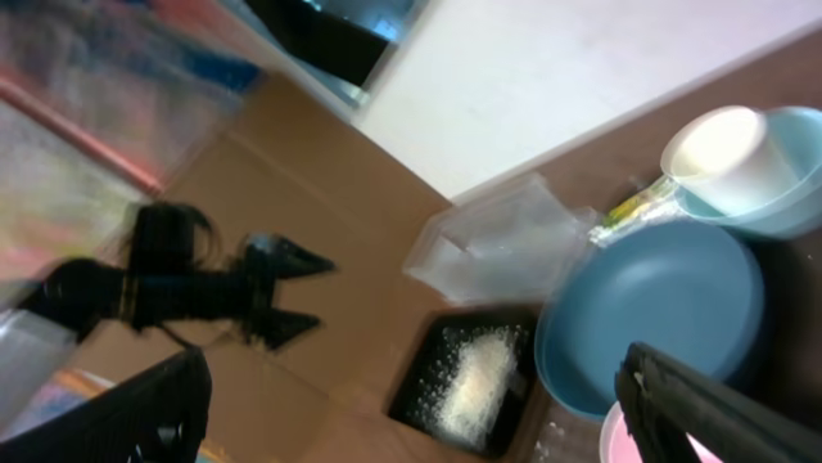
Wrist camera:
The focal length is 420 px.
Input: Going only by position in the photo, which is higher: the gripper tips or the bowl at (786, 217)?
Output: The bowl at (786, 217)
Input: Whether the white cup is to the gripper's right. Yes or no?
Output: Yes
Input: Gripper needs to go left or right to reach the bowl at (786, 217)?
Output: Right
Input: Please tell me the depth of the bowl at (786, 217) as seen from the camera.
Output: Roughly 32.4 cm
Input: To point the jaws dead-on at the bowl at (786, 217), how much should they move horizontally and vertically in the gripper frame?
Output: Right: 29.6 cm and down: 5.5 cm
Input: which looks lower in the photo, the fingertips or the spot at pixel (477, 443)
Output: The spot at pixel (477, 443)
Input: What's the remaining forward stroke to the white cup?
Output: Roughly 25.6 cm
